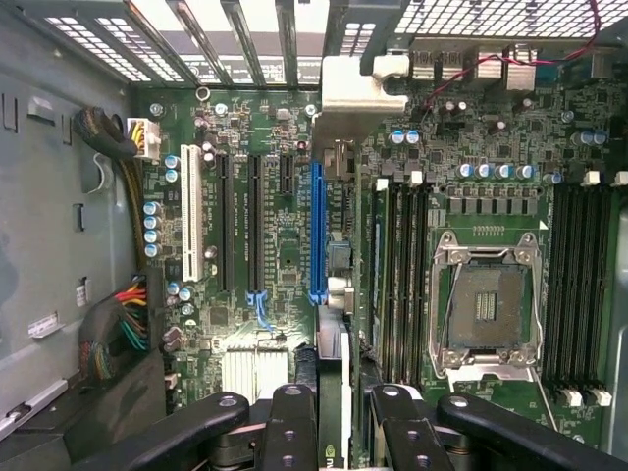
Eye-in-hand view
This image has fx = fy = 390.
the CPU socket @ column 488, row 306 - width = 75 millimeters
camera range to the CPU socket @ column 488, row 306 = 264 millimeters
